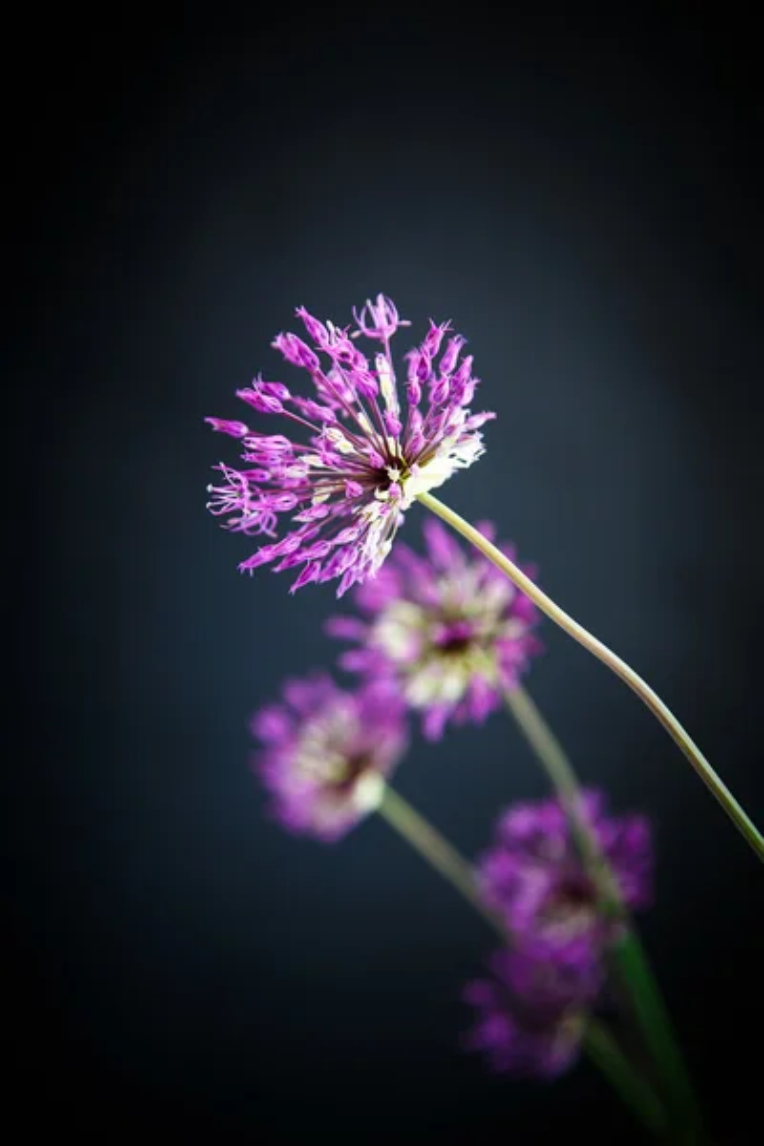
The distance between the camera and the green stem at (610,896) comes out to 0.333 metres.
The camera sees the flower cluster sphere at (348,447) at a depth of 0.257 metres.
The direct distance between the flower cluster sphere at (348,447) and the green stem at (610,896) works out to 0.153 metres.
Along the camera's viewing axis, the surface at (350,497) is 0.255 metres out.
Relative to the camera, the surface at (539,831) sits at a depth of 0.369 metres.
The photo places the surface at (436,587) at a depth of 0.347 metres.
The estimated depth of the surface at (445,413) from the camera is 0.254 metres.
